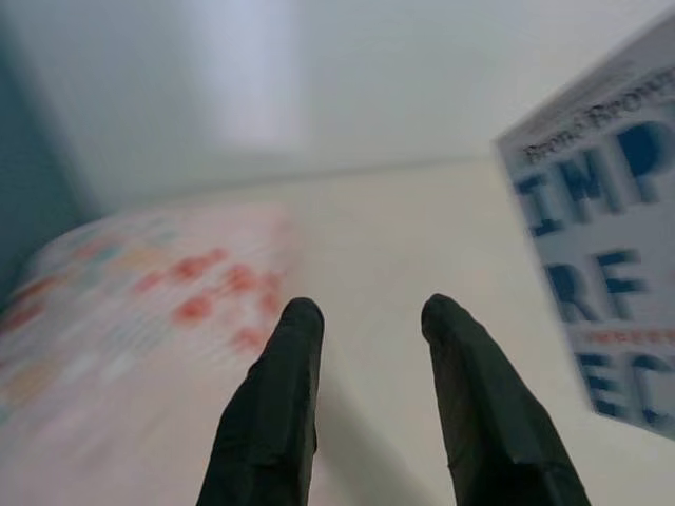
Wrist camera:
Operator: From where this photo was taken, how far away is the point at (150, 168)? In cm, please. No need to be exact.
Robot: 84cm.
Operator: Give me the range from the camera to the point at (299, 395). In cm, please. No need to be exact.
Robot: 7cm.
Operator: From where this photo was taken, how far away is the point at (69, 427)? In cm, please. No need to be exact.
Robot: 33cm.
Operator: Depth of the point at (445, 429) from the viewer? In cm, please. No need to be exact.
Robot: 8cm.
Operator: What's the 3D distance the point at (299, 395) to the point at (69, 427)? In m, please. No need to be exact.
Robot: 0.35m.
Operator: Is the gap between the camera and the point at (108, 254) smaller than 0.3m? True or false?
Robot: False.
